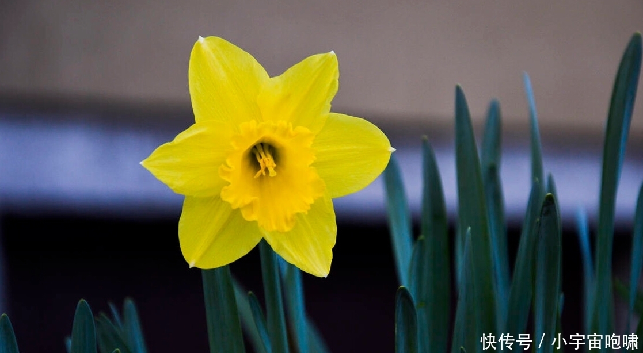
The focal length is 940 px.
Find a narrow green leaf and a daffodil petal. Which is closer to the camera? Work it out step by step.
Narrow green leaf: at (474, 215), depth: about 38.3 cm
Daffodil petal: at (193, 159), depth: about 32.7 cm
Comparison: 32.7 < 38.3
Answer: daffodil petal
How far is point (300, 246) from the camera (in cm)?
33.4
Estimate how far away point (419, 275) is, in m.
0.383
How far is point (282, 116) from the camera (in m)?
0.336
